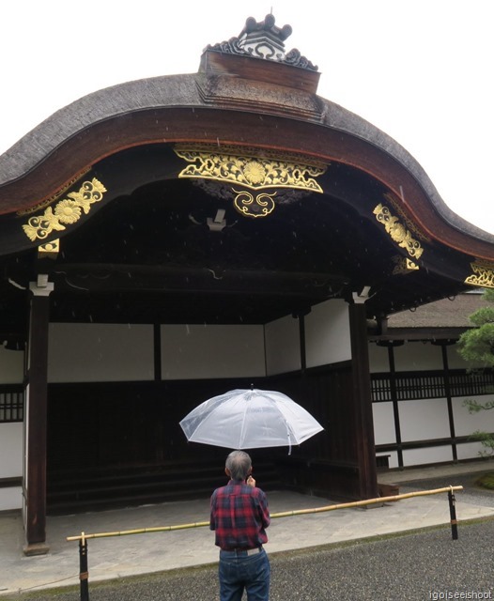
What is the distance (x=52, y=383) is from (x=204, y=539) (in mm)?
4306

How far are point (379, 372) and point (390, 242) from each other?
5518 millimetres

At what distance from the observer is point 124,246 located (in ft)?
25.4

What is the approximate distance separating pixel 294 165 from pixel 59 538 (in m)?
5.43

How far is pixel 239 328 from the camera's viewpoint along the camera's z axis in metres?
11.2

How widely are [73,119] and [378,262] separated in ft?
15.0

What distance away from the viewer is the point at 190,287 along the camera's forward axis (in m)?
7.75

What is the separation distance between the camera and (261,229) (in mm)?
8180

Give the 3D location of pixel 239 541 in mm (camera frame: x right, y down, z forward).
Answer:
(-48, 1458, 3389)

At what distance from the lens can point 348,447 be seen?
27.5 feet

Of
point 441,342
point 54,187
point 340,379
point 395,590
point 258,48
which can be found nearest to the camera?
point 395,590

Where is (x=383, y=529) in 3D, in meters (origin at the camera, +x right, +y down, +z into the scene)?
(1.64, 2.74, 6.71)

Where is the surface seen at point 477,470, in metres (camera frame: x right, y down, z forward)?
(4.75, 3.49, 11.53)

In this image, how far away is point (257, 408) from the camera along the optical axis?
4.61 metres

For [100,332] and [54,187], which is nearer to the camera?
[54,187]

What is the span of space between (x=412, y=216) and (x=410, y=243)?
0.39 m

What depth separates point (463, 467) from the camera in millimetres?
11992

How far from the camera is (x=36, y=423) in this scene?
6453 millimetres

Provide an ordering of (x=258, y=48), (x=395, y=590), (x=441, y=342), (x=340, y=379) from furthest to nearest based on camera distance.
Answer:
(x=441, y=342) → (x=340, y=379) → (x=258, y=48) → (x=395, y=590)

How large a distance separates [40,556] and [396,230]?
5669 mm

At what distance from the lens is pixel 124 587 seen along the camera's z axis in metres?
5.00

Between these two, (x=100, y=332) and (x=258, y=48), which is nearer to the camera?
(x=258, y=48)

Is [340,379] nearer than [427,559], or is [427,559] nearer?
[427,559]
